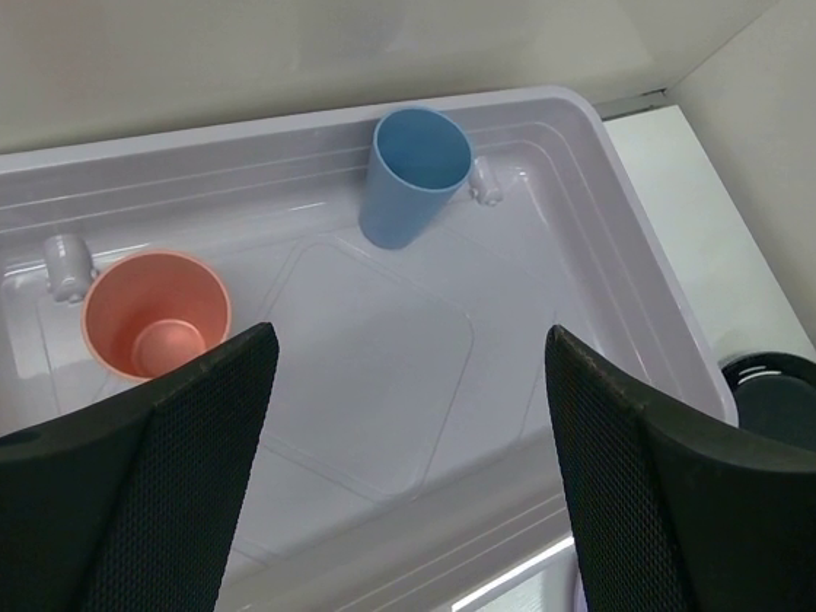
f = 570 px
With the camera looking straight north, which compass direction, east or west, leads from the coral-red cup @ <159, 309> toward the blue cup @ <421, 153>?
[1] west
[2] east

2

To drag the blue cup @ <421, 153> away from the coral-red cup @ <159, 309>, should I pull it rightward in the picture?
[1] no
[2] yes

2

